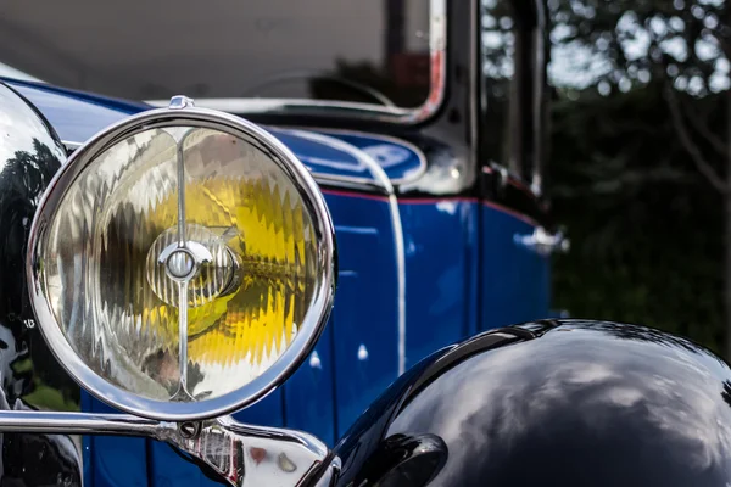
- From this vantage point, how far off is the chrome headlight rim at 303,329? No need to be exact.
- The chrome headlight rim at 303,329 sits about 103 cm away.
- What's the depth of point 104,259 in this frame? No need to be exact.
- Approximately 107 cm.
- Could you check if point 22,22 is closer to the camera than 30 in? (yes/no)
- no
